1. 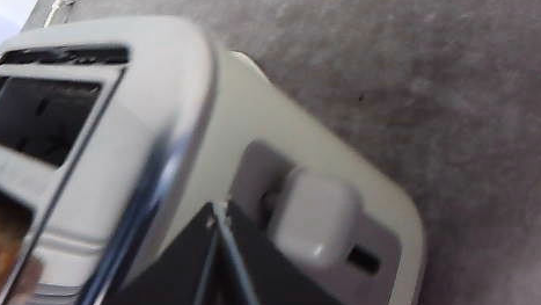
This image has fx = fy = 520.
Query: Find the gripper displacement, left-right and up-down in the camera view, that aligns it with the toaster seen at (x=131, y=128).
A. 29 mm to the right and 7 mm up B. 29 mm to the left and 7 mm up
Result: B
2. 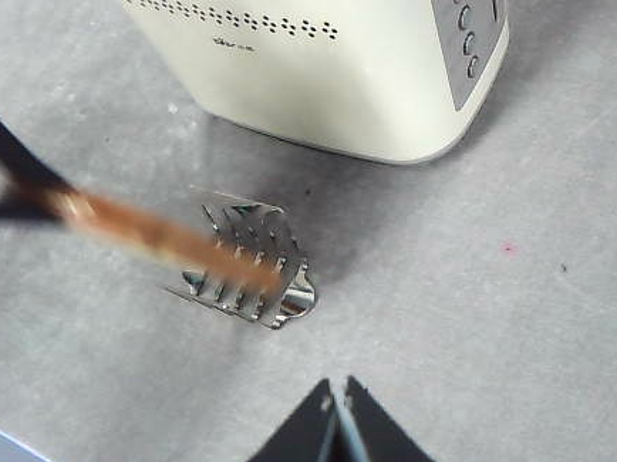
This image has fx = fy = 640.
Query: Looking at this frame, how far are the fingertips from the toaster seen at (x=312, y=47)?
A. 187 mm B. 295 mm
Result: B
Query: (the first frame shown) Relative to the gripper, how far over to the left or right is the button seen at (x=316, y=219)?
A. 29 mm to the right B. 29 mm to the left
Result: A
